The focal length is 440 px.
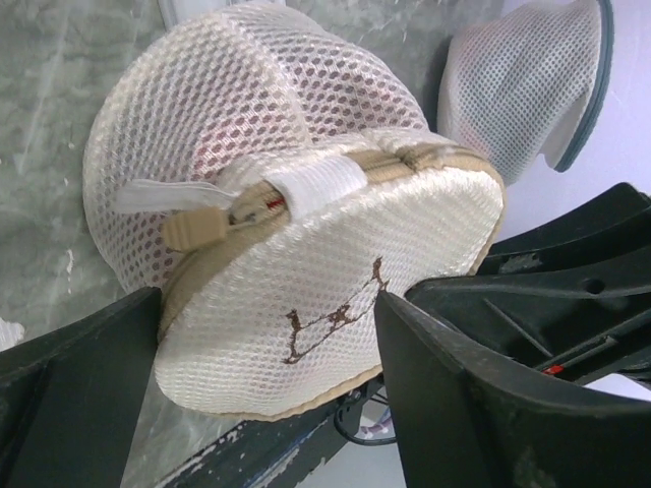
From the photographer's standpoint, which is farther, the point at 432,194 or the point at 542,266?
the point at 542,266

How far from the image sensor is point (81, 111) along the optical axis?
6.86 inches

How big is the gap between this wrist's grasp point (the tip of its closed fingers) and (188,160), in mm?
56

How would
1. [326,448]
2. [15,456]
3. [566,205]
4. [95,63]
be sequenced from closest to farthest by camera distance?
[15,456] < [95,63] < [326,448] < [566,205]

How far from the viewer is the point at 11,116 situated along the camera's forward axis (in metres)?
0.153

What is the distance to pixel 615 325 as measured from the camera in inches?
8.10

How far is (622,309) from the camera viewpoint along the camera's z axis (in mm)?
207

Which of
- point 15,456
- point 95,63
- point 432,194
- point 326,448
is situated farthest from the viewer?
point 326,448

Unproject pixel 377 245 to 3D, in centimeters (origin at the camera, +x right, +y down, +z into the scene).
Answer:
(1.7, 0.0, 15.2)

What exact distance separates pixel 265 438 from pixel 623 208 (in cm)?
28.5

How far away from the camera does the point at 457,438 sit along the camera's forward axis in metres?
0.081

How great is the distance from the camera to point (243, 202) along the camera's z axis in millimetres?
123

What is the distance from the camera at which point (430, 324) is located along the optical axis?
111 mm

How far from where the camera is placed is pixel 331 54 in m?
0.162

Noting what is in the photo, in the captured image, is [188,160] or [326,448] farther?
[326,448]

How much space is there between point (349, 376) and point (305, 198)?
0.123 meters

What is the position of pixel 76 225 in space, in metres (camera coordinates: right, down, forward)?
(-0.109, -0.008, 0.183)

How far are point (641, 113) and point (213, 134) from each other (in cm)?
60.1

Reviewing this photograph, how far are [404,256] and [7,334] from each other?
0.165 meters

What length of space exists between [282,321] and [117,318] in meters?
0.061

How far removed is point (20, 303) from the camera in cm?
17.0

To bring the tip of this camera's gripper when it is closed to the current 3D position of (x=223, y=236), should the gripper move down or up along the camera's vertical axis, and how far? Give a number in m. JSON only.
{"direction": "up", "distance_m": 0.021}

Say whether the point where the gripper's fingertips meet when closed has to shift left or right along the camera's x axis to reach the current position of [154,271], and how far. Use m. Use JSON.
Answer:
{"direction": "left", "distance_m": 0.044}

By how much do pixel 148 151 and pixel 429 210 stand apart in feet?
0.339

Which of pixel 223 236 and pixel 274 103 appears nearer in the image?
pixel 223 236

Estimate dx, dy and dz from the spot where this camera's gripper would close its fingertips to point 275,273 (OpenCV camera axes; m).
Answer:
(0.005, -0.009, -0.017)

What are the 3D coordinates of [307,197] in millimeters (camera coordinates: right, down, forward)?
(-5, -13, 124)
